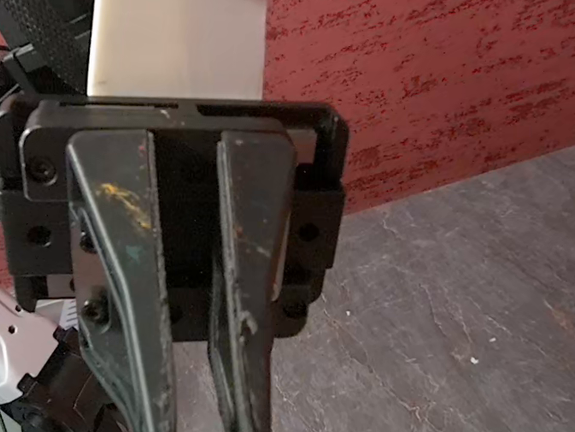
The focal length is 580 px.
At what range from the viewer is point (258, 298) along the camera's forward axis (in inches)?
4.79

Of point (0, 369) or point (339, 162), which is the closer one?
point (339, 162)

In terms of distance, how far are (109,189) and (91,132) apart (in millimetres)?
20

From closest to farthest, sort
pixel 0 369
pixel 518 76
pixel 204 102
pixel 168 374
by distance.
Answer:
pixel 168 374, pixel 204 102, pixel 0 369, pixel 518 76

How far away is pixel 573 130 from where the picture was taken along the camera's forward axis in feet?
2.632

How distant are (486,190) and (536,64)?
157mm

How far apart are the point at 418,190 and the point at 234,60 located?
0.676 metres

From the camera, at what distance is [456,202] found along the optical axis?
720 millimetres

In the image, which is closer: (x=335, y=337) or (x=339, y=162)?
(x=339, y=162)

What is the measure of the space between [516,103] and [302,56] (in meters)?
0.286

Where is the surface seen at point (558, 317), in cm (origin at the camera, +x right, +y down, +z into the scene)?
(25.0, 9.0, 56.3)

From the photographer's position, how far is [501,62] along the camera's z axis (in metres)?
0.731

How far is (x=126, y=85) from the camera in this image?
0.526 feet

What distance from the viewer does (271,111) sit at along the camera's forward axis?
0.571 feet

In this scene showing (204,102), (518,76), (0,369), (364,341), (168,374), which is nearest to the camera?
(168,374)

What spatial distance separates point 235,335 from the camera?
0.115 metres

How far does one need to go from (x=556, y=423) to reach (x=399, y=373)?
133mm

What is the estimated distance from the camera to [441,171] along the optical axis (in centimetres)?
80.4

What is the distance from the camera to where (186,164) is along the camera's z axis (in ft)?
0.512

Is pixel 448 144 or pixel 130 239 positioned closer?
pixel 130 239

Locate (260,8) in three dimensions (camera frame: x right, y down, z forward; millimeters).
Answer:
(-8, -54, 162)

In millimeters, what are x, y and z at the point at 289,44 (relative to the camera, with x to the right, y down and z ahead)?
(-2, -184, 674)

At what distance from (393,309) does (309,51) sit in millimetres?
291
